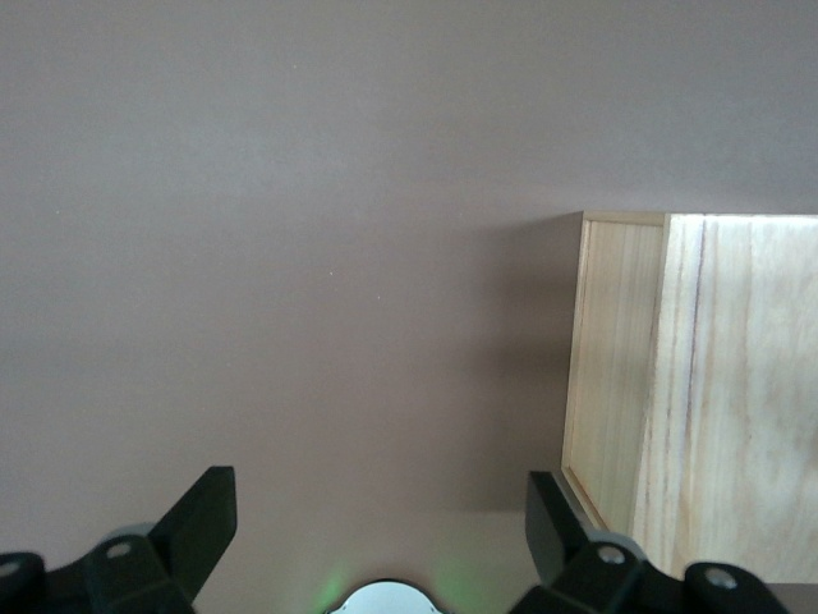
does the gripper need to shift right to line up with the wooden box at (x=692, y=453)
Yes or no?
Yes

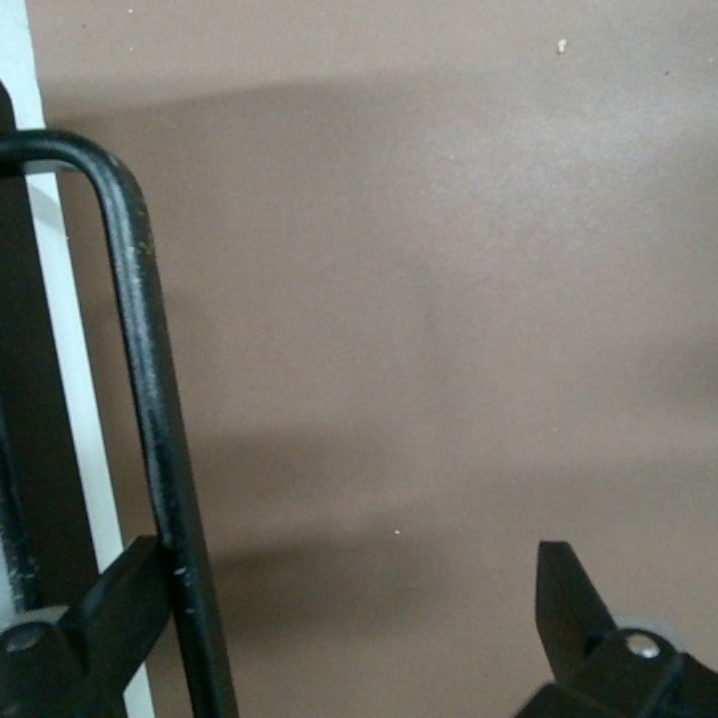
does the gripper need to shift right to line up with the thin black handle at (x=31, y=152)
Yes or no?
No

